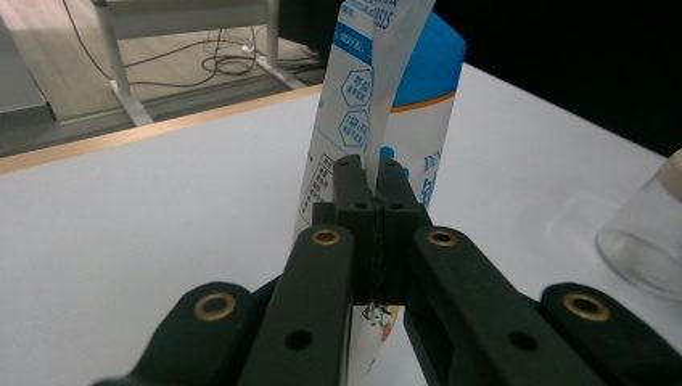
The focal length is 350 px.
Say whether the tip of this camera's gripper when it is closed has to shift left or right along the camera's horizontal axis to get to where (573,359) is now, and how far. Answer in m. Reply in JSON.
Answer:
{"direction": "right", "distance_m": 0.022}

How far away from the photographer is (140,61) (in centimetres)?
183.0

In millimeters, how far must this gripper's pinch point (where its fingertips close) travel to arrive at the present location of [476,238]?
208

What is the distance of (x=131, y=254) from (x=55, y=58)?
6.762 ft

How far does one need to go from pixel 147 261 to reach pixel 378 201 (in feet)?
0.652

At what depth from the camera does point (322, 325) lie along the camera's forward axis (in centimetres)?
5.3

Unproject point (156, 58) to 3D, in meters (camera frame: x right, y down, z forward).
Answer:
(-0.997, -0.730, 1.878)

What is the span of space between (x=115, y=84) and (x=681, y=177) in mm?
1846

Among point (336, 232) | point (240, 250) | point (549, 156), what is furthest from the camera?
point (549, 156)

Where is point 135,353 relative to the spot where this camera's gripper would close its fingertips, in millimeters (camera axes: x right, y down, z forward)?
(-121, 85, 76)

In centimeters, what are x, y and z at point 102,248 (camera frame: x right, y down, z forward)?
(-16.0, 3.7, 23.2)

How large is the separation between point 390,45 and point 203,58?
7.062ft

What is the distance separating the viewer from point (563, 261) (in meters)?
0.286

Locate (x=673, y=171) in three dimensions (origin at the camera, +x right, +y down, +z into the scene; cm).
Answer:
(23.3, -1.6, 24.3)

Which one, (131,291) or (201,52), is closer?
(131,291)

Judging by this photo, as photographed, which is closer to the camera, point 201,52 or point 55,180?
point 55,180

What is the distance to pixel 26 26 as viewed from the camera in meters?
1.906

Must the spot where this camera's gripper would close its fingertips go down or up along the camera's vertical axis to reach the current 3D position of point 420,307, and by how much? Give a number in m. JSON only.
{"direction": "down", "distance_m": 0.024}

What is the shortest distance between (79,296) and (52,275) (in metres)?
0.025

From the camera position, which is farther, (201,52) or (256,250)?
(201,52)

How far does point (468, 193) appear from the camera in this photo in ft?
1.090

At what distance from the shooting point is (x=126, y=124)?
4.611 ft

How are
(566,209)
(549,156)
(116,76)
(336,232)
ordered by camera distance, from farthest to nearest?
(116,76), (549,156), (566,209), (336,232)

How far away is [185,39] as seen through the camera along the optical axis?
2.125 metres

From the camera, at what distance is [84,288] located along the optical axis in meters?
0.210

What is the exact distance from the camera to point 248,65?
197.8 cm

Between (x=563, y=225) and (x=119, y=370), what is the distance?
35.4 centimetres
